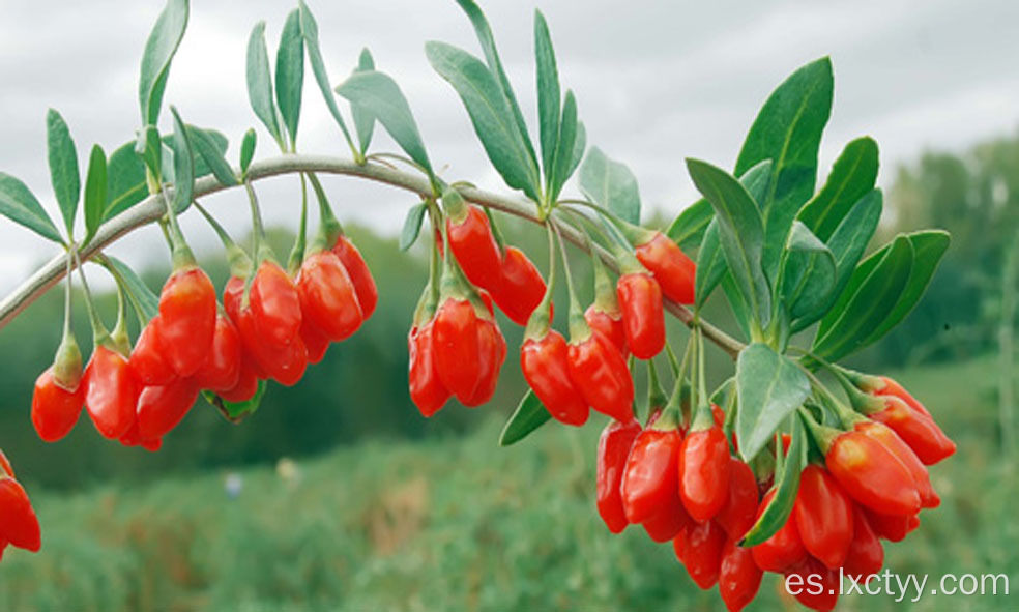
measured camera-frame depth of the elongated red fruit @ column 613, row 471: 27.2 cm.
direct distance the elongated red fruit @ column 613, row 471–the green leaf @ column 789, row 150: 6.0 cm.
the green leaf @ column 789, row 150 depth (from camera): 26.6 cm.
